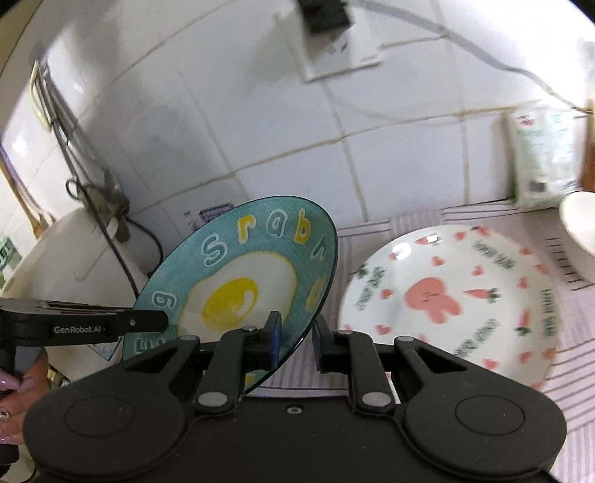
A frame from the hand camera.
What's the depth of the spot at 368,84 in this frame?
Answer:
The spot at 368,84 lies at roughly 259 mm from the camera.
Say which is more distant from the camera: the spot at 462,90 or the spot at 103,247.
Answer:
Of the spot at 462,90 and the spot at 103,247, the one farther from the camera is the spot at 103,247.
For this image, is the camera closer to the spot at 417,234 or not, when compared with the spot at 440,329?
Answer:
nope
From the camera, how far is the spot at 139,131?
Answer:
Relative to the camera, the spot at 139,131 sits at a depth of 331 mm.
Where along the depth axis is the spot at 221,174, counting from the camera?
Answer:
The depth of the spot at 221,174 is 372 mm.
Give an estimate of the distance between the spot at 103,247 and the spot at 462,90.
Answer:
The Euclidean distance from the spot at 103,247 to the spot at 462,90 measures 522 mm.
